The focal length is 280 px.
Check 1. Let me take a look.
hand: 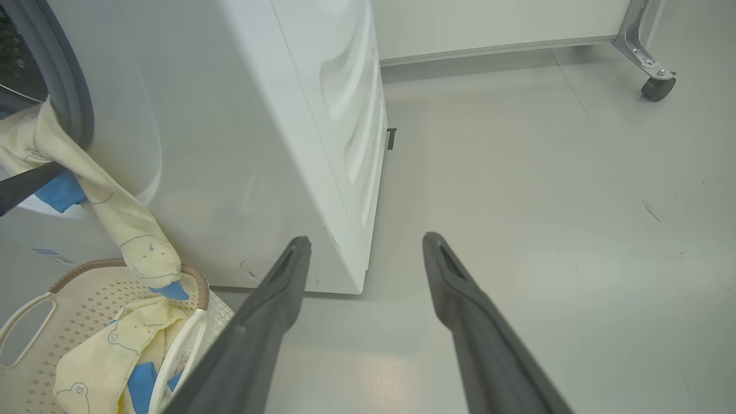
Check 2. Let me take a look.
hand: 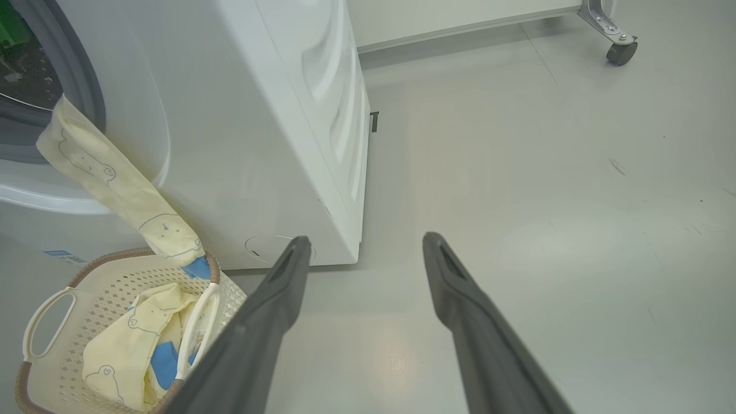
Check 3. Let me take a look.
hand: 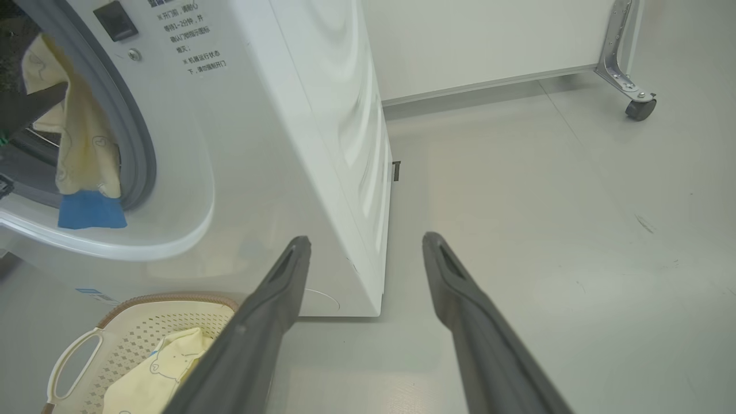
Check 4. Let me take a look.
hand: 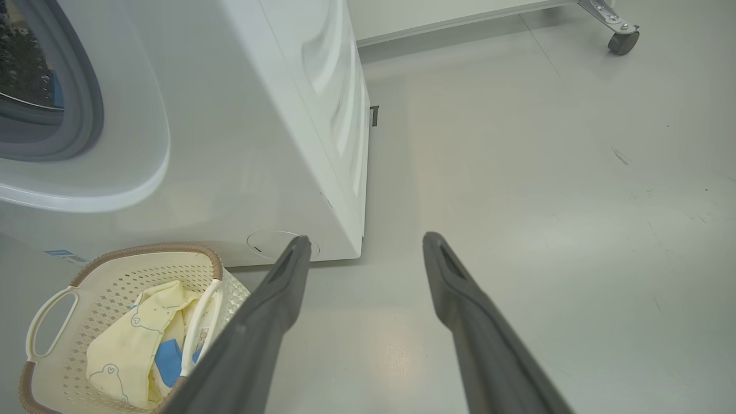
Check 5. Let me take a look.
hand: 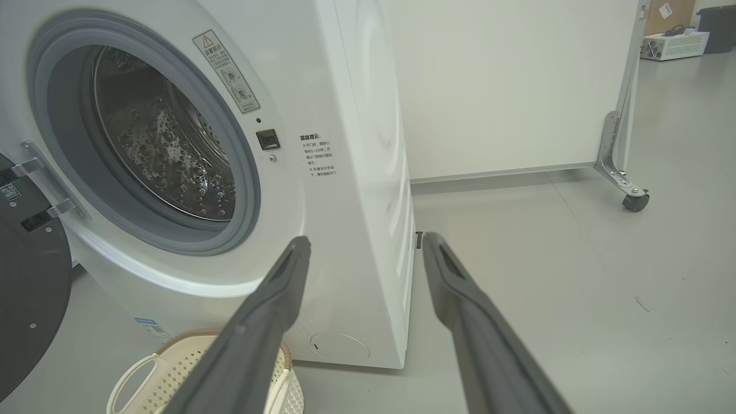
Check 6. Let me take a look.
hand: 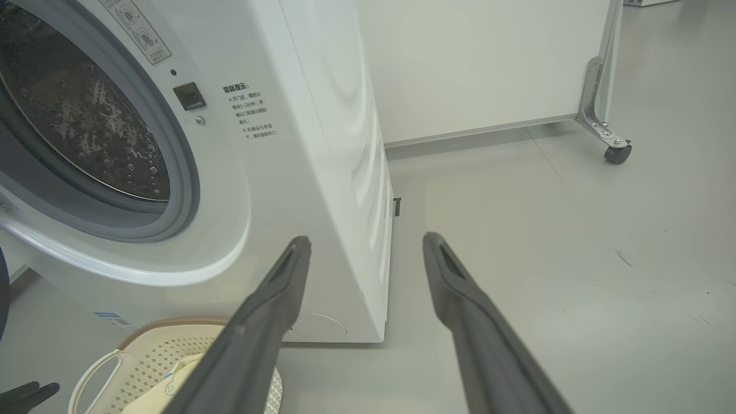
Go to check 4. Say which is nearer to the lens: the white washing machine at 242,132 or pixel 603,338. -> the white washing machine at 242,132
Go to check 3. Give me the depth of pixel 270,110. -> 20.5 centimeters
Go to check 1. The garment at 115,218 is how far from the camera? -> 28.8 centimeters
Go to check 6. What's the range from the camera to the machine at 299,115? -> 24.8 centimeters
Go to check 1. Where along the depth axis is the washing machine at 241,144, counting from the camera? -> 21.1 centimeters
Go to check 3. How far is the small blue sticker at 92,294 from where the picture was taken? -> 52.4 centimeters
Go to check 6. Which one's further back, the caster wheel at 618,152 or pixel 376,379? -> the caster wheel at 618,152
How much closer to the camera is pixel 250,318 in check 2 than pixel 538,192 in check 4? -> 43.0 centimeters
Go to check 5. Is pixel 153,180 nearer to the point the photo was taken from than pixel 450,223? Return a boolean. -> true
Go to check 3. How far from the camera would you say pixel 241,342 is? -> 6.4 centimeters
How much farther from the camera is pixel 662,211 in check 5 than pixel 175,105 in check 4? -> 52.4 centimeters
